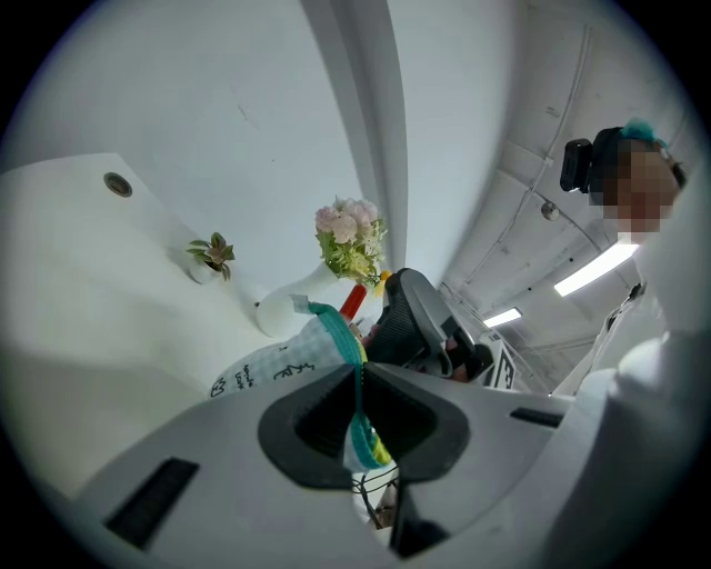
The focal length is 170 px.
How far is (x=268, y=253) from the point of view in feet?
2.12

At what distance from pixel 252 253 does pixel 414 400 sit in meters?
0.71

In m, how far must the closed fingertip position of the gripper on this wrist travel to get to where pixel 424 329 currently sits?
0.06

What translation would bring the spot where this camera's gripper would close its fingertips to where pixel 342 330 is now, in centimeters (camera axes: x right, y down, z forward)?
(-1.8, -2.2, 0.3)

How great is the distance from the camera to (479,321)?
3.82 metres

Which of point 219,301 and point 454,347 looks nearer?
point 454,347

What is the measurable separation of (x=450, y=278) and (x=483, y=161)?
3.36 metres

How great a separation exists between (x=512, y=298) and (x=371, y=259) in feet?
12.34

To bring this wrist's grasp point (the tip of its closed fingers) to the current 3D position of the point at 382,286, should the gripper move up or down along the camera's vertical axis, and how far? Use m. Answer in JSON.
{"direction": "up", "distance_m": 0.050}

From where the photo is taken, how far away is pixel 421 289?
0.490 ft

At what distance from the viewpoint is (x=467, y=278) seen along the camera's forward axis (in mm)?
3417

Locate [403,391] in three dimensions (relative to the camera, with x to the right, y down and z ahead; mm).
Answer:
(22, 50, 69)

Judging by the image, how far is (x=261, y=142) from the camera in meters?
0.36

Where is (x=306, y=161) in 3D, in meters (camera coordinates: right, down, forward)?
(-0.173, -0.418, 0.481)

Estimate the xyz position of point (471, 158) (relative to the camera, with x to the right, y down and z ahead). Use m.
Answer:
(0.772, -0.854, 0.841)

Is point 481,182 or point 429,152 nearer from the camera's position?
point 429,152

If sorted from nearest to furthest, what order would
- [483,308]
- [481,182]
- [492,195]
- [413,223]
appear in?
[413,223] → [481,182] → [492,195] → [483,308]

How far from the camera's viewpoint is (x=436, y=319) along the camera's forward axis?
13.6cm

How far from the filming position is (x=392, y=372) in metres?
0.09

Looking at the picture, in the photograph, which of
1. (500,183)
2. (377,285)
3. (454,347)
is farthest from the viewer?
(500,183)

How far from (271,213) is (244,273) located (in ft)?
0.81

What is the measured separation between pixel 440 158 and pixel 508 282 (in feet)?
10.07

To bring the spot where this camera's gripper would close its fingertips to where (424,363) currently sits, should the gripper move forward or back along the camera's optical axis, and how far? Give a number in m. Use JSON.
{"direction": "forward", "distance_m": 0.035}

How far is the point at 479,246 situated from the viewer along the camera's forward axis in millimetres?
2542

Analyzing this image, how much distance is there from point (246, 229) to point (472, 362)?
0.68 metres

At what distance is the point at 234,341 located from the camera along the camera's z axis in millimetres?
233

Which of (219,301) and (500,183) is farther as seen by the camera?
(500,183)
